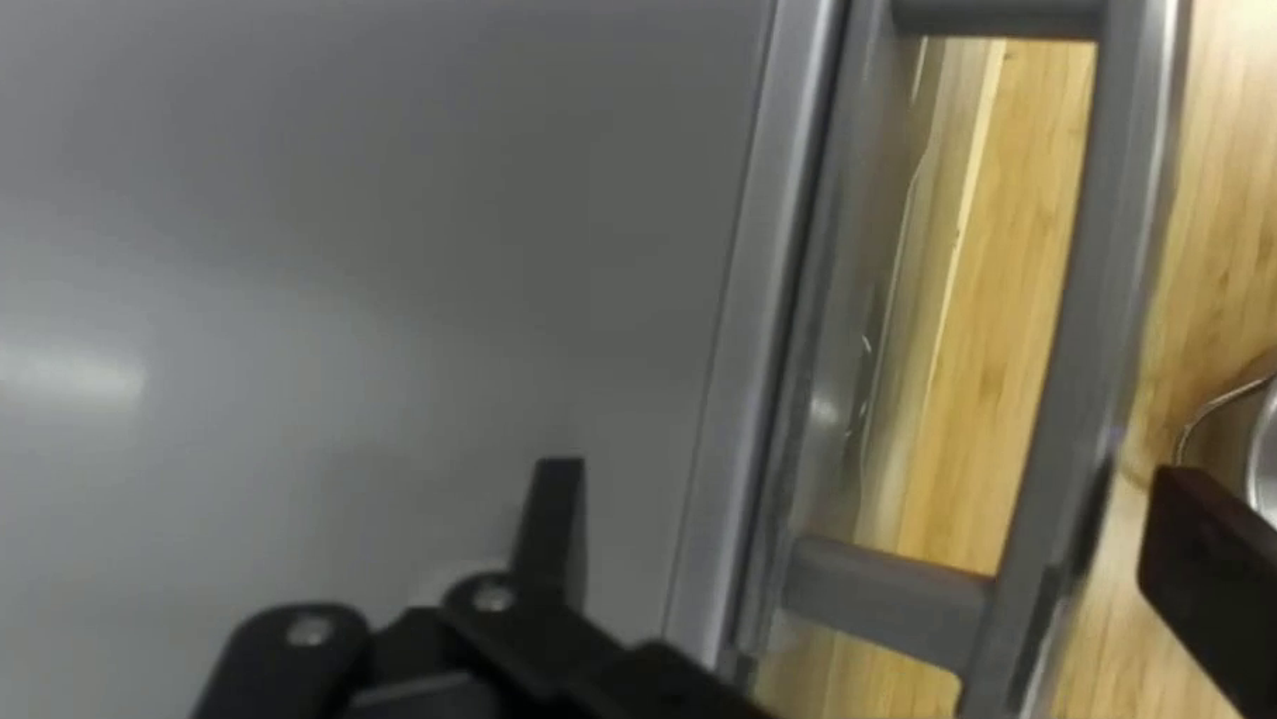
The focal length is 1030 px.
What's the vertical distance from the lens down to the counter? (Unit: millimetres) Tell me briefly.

The camera is at 420 mm.

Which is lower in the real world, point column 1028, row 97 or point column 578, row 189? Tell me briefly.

It's point column 1028, row 97.

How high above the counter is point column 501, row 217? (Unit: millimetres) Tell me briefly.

It's 249 mm up.

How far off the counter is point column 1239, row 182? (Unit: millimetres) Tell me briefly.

Its height is 0 mm.

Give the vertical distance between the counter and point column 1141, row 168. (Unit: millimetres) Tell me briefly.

Its height is 266 mm.

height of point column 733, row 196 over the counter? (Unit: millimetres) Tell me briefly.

It's 250 mm up.

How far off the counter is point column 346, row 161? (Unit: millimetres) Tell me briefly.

It's 249 mm up.

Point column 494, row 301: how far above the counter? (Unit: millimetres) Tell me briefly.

It's 248 mm up.

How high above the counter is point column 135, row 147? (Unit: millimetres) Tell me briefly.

It's 248 mm up.

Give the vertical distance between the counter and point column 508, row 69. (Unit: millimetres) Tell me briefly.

Its height is 250 mm.

